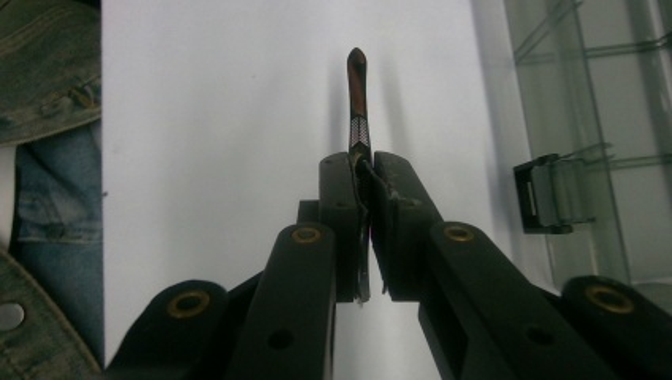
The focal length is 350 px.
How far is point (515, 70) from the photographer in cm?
14.5

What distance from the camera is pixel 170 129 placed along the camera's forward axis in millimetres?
150

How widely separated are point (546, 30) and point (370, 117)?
0.084 metres

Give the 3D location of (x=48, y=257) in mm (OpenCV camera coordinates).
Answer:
(-206, 49, 245)

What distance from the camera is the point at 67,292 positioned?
24.1 centimetres

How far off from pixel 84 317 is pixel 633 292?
29.7 centimetres

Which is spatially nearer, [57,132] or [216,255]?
[216,255]

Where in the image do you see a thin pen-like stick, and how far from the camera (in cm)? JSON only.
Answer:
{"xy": [357, 87], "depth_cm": 11.7}

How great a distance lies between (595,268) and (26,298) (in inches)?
13.30

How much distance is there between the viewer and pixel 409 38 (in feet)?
0.489

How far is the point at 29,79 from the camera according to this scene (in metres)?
0.255

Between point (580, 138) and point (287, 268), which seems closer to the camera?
point (287, 268)

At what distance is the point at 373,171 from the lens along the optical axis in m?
0.101

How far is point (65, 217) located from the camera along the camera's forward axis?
247mm

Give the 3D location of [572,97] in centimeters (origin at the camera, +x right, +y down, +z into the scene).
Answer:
(9.9, -3.8, 14.2)

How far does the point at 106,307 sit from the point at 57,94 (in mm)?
198

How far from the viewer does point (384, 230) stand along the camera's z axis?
0.087m

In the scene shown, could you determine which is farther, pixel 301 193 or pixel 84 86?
pixel 84 86
